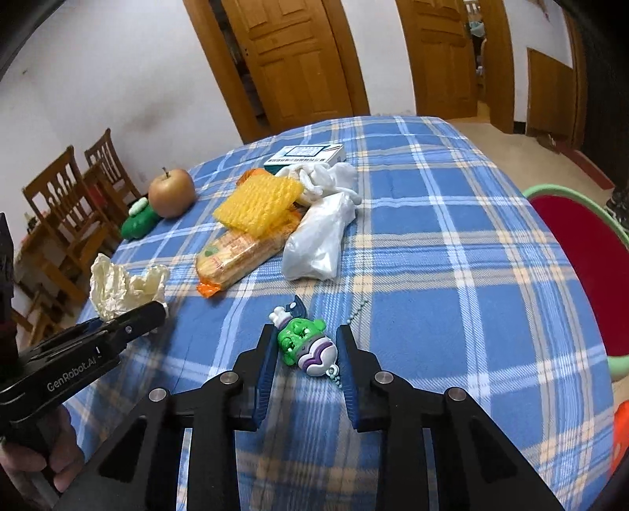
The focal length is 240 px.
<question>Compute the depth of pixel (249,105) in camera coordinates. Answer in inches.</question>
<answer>62.2</answer>
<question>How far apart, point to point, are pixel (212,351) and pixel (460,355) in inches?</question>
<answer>5.9</answer>
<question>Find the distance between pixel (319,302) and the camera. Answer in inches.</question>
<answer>6.0</answer>
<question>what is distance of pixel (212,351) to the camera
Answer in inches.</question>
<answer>5.8</answer>
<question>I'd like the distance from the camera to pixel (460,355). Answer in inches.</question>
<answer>4.1</answer>
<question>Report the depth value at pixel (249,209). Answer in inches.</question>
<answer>7.0</answer>
